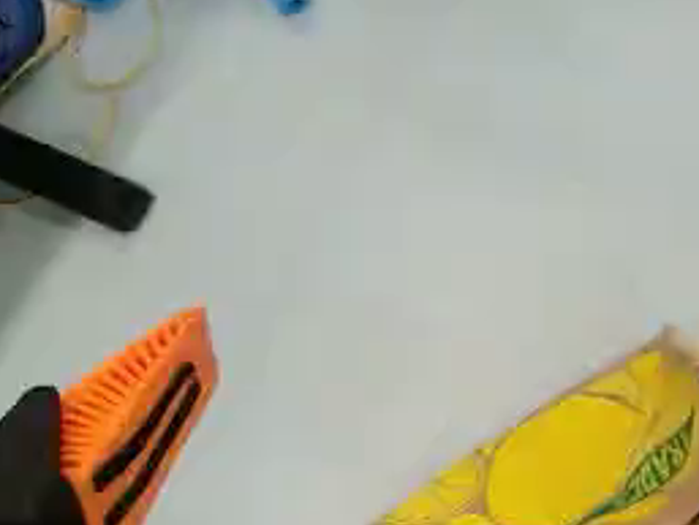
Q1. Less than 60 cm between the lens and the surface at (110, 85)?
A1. no

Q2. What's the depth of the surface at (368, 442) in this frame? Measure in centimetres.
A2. It's about 81.4 cm away.

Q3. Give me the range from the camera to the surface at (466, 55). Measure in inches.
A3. Depth: 37.2 in.

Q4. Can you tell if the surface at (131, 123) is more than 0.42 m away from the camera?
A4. yes

